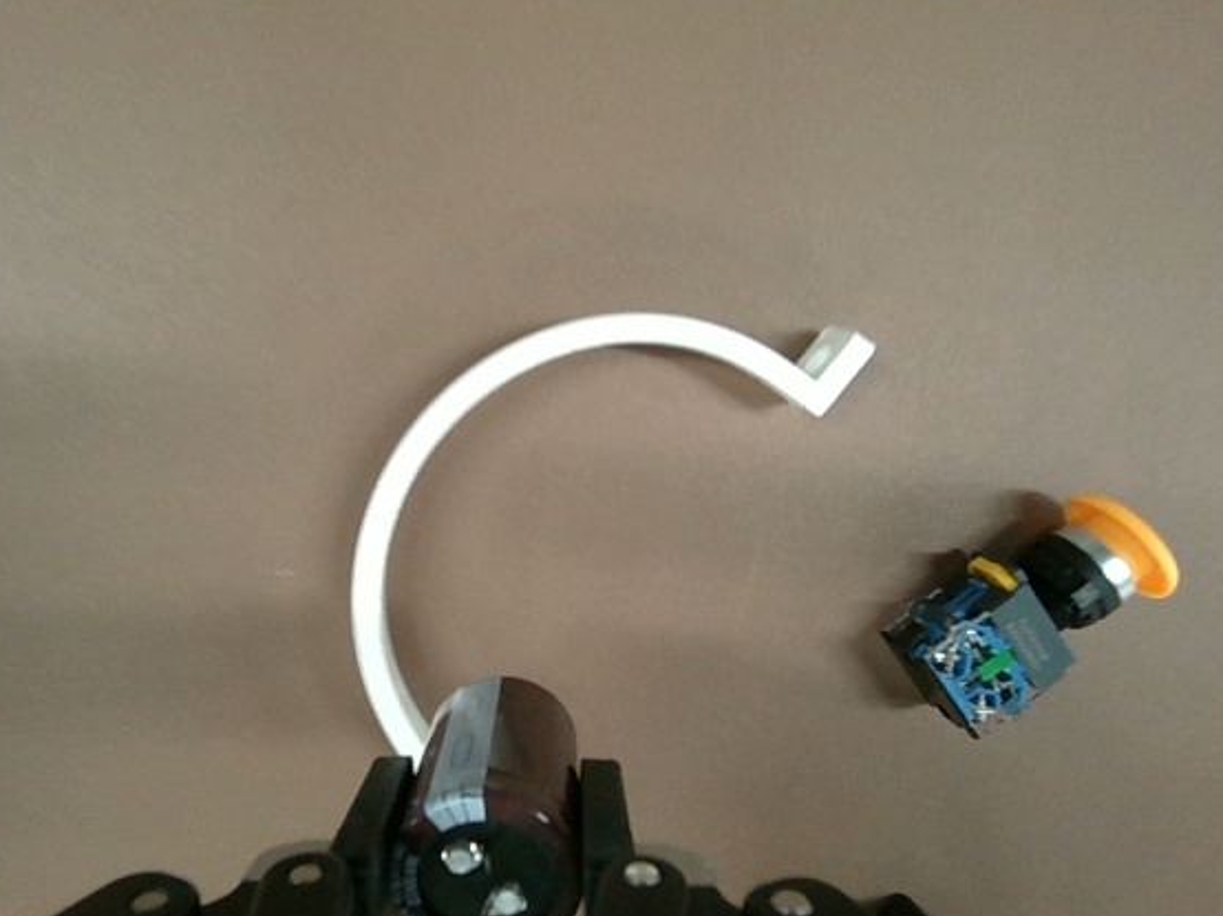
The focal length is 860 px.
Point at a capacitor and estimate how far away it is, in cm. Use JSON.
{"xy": [493, 800], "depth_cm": 13.0}
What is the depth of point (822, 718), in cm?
27.7
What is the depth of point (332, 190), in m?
0.24
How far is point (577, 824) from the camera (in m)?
0.14
